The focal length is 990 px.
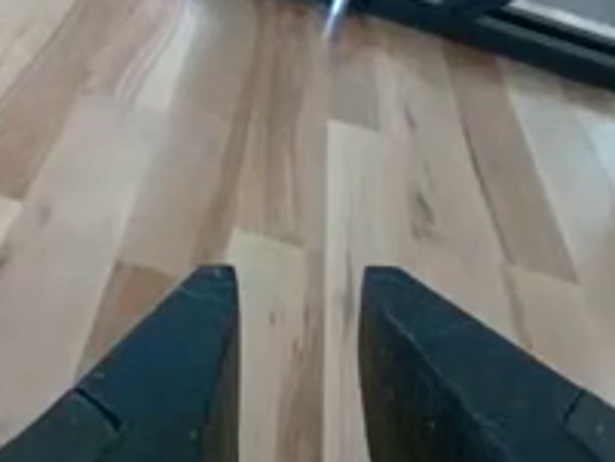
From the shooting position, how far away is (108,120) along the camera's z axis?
48.5cm

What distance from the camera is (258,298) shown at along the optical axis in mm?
407

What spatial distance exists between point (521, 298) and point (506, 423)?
414 millimetres

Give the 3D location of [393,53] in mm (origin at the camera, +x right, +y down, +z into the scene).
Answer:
(59, -126, 698)

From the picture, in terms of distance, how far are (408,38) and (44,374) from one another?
0.474m

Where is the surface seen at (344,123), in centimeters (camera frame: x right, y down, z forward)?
(2.0, -6.2, 57.2)

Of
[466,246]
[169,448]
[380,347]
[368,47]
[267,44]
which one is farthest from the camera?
[368,47]

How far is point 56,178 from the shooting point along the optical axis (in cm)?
42.9

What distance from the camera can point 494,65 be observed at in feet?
2.443

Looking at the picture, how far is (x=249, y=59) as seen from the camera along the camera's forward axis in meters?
0.605

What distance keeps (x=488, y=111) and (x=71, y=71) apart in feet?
0.942

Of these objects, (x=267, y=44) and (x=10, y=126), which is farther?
(x=267, y=44)

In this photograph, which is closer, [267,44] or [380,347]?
[380,347]

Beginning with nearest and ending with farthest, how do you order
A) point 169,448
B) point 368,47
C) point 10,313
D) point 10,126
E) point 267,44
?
point 169,448, point 10,313, point 10,126, point 267,44, point 368,47

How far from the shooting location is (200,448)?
67 millimetres

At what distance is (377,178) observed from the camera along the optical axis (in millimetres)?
531

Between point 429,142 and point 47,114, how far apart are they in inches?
9.11

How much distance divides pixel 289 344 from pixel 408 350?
30.6cm

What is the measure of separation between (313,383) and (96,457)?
1.034 ft

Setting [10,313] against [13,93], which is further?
[13,93]

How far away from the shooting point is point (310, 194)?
491 millimetres

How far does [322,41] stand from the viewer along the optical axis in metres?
0.670

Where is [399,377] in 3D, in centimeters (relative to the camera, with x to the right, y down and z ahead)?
(0.8, 1.2, 8.8)
